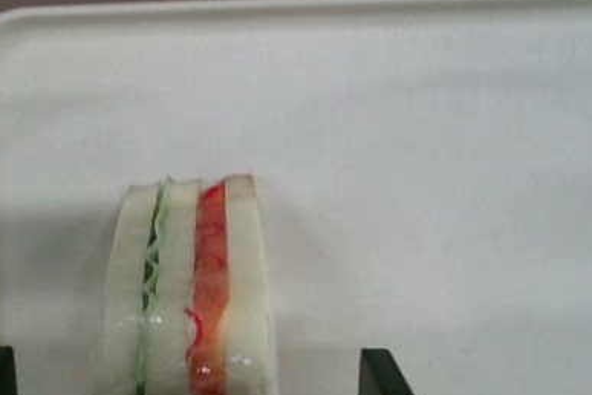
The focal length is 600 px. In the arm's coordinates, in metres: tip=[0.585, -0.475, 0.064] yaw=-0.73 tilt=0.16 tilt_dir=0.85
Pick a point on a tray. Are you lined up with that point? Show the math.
Tray: pixel (485, 167)
Spot straight below the gripper: (192, 358)
Error right in the picture: about 0.107 m
Error up in the picture: about 0.051 m
Picture right, in the arm's axes = (cos(yaw), sin(yaw)) = (cos(-0.73), sin(-0.73)) = (0.745, -0.667)
Picture up, in the arm's axes = (-sin(yaw), cos(yaw)) = (0.667, 0.745)
Move = error right * picture right + error up * picture up = 0.107 * (0.745, -0.667) + 0.051 * (0.667, 0.745) = (0.114, -0.033) m
New position = tip + move = (0.585, -0.475) + (0.114, -0.033) = (0.699, -0.508) m
Length of the move = sqrt(0.114^2 + (-0.033)^2) = 0.119 m
Lined up (within 0.02 m)? 0.119 >= 0.02, so no
